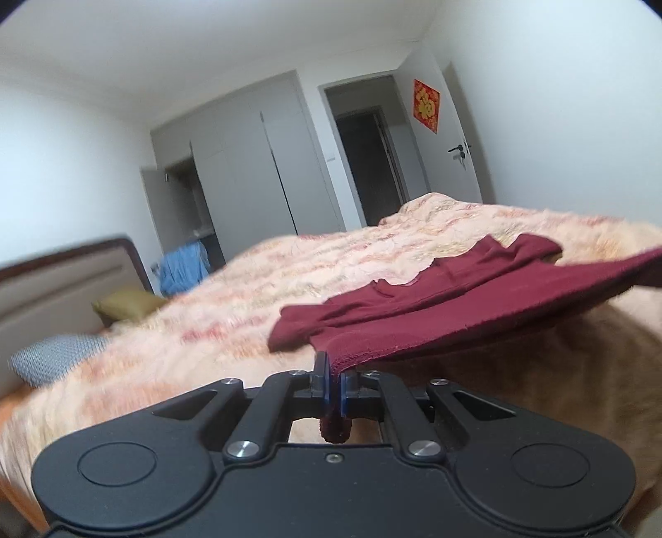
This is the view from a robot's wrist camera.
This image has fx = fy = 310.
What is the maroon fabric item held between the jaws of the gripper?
It is a maroon garment, such as a shirt or sweater.
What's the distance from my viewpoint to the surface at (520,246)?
Roughly 0.5 m.
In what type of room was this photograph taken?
A bedroom.
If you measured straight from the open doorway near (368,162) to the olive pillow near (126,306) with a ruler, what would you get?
Roughly 3.9 m.
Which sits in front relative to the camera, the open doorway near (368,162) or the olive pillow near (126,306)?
The olive pillow.
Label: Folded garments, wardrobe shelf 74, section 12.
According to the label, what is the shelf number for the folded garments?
Shelf 74.
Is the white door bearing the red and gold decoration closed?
No, the door is standing open.
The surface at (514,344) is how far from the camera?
Roughly 0.3 m.
